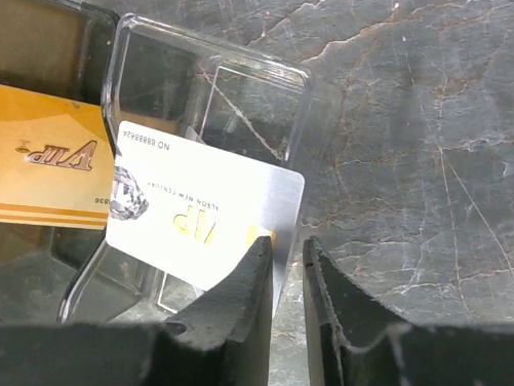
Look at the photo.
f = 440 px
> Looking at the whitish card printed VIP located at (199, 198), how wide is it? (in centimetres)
5.1 centimetres.
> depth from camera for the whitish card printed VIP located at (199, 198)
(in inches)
6.3 inches.
